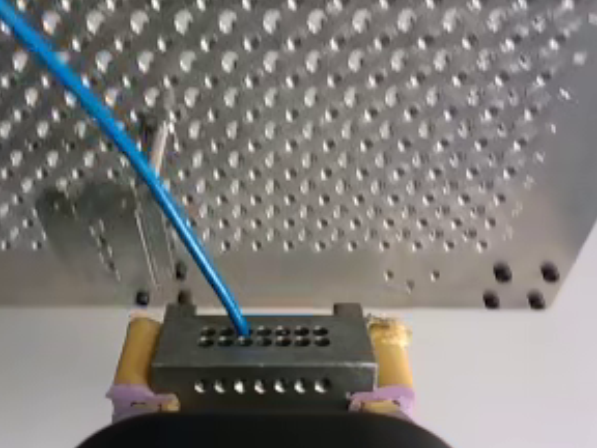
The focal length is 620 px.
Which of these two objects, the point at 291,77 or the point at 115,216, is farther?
the point at 115,216

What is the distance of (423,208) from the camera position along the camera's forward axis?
37.0 cm

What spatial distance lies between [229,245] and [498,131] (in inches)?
6.63

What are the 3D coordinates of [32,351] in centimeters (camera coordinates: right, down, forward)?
(-25.5, 12.2, 58.1)

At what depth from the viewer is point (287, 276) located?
407 millimetres

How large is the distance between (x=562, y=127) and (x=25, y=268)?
1.075 ft

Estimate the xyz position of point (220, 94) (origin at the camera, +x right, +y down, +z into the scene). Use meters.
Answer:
(-0.039, -0.064, 0.310)

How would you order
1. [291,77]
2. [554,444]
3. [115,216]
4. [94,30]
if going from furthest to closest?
[554,444] > [115,216] > [291,77] > [94,30]

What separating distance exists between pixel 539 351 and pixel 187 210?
0.360 metres

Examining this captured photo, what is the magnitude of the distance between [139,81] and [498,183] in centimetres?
20.1

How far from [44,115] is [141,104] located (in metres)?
0.051

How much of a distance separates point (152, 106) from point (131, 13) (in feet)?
0.163

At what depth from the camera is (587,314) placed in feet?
1.894

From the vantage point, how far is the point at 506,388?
21.59 inches

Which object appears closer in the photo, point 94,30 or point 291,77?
point 94,30

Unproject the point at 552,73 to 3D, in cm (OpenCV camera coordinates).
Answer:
(11.8, -7.0, 30.4)

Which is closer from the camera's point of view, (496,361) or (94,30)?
(94,30)

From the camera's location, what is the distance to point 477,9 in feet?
0.927

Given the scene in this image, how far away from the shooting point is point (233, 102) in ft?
1.036

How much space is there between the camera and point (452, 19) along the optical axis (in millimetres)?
287

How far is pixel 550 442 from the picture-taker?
1.746ft

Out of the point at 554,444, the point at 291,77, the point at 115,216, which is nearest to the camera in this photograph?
the point at 291,77

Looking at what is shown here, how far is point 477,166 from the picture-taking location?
0.349 m
